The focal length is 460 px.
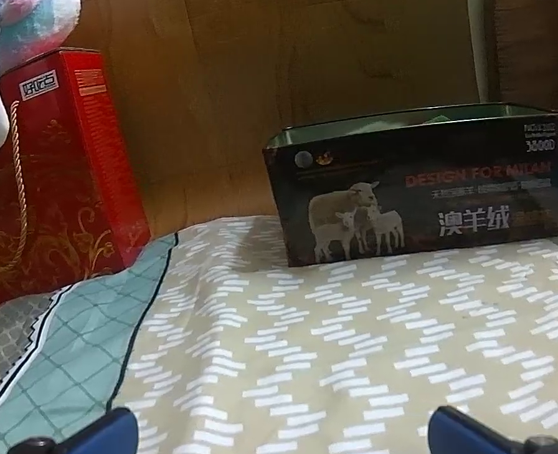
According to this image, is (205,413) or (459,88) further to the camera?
(459,88)

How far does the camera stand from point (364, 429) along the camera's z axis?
0.164 m

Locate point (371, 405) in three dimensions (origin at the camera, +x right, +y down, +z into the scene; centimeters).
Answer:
(3.8, 7.2, 17.5)

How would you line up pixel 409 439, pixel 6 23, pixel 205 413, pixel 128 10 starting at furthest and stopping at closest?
1. pixel 128 10
2. pixel 6 23
3. pixel 205 413
4. pixel 409 439

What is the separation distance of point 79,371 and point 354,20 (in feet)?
1.248

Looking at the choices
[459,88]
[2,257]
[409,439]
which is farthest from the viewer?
[459,88]

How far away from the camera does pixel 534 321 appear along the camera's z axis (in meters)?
0.200

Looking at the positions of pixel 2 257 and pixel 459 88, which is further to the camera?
pixel 459 88

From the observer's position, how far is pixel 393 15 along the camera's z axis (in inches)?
16.21

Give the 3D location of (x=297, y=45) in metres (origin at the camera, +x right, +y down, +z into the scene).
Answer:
(0.017, -0.177, 0.425)

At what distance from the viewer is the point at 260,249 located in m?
0.351

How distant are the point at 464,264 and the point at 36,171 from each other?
330 millimetres

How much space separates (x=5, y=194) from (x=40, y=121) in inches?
2.78

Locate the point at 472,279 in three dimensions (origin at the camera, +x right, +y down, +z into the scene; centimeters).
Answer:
(11.1, 2.7, 24.8)

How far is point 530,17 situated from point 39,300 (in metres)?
0.542

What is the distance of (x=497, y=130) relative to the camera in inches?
10.55

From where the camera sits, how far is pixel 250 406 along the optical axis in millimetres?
187

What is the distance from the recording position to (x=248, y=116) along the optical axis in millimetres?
453

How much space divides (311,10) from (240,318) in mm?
307

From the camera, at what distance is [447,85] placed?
447 millimetres

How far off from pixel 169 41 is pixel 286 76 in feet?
0.389

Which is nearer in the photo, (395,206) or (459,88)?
(395,206)

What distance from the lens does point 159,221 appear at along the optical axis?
47.7 cm
